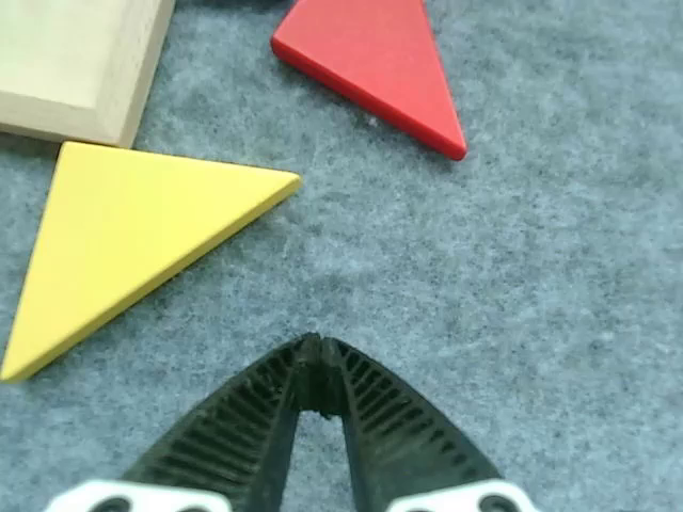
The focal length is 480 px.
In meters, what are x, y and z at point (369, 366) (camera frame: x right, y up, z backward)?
(0.004, -0.025, -0.111)

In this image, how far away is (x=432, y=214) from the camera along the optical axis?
0.479ft

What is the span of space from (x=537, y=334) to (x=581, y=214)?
4.0 cm

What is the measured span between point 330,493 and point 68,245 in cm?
9.7

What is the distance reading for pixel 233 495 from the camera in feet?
0.247

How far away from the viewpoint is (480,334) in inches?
5.53

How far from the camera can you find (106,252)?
0.129 meters

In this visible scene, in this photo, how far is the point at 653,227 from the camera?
0.486 feet

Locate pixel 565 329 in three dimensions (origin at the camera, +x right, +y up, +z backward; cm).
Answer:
(6.2, -2.1, -14.2)

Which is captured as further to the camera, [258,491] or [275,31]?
[275,31]

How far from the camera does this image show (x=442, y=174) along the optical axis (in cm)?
14.9

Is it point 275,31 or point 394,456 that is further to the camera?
point 275,31

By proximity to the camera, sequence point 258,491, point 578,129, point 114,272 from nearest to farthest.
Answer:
point 258,491
point 114,272
point 578,129

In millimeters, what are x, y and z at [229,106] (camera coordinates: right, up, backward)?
(-38, 47, -149)

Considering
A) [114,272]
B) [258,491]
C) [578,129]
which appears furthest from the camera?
[578,129]

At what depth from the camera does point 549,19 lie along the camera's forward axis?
0.160 meters

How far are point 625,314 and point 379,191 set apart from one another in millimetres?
82

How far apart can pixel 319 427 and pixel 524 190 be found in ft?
0.306

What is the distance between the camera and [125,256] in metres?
0.129

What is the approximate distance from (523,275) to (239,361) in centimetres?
8.7

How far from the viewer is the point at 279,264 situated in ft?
0.463

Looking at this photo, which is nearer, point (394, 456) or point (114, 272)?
point (394, 456)

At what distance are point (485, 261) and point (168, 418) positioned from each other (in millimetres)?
101
